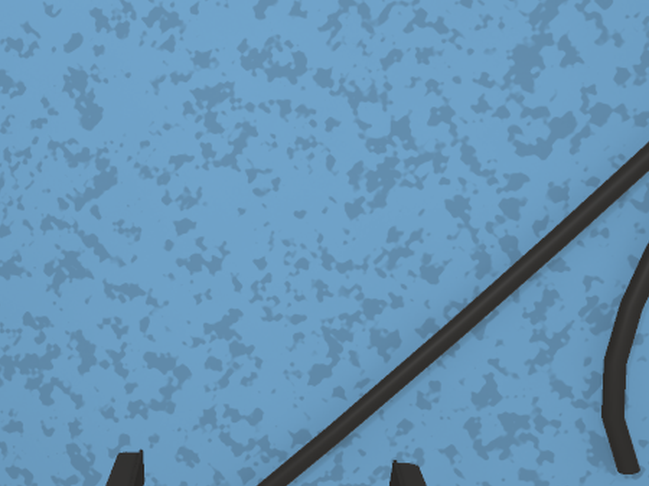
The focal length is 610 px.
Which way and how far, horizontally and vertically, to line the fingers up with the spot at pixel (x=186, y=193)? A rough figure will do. Left by 3 cm and up by 5 cm
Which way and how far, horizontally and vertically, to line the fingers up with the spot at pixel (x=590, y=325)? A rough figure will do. Right by 9 cm and up by 2 cm
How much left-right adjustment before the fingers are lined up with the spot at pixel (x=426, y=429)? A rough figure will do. Right by 5 cm
